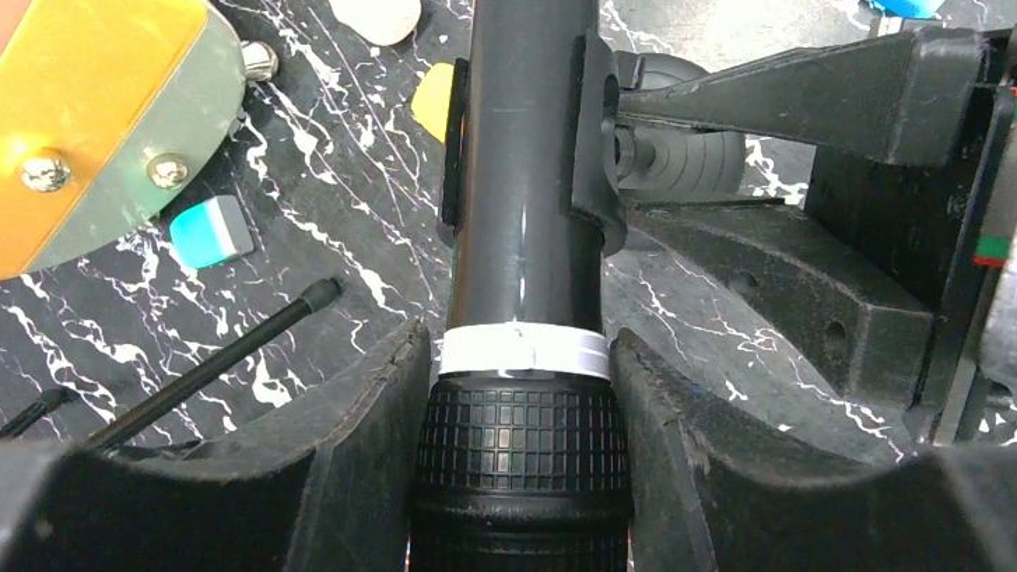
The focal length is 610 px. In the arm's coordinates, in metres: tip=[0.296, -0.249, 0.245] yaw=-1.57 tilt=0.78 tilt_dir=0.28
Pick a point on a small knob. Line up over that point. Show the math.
Small knob: pixel (44, 167)
Spot straight below the gripper: (519, 332)
Offset right in the picture ≈ -0.276 m
Offset up in the picture ≈ 0.043 m
Picture right, in the arm's axes = (cos(yaw), sin(yaw)) = (cos(-1.57), sin(-1.57)) = (0.001, -1.000)
Picture up, in the arm's axes = (-sin(yaw), cos(yaw)) = (1.000, 0.001)
Move = offset right × picture right + offset up × picture up = -0.276 × (0.001, -1.000) + 0.043 × (1.000, 0.001) = (0.043, 0.276) m
Target = tip + move = (0.296, -0.249) + (0.043, 0.276) = (0.339, 0.027) m
Distance to move = √(0.043² + 0.276²) = 0.279 m
Lined up already (within 0.02 m)? 0.279 ≥ 0.02, so no
